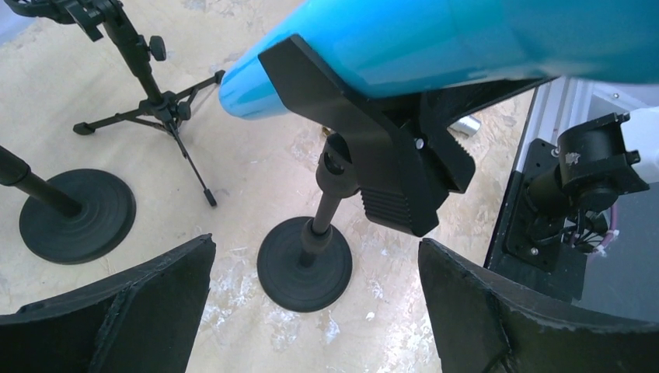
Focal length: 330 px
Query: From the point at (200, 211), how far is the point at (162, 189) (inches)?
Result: 2.1in
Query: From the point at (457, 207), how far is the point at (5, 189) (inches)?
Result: 21.5in
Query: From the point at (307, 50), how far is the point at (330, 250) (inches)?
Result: 12.7in
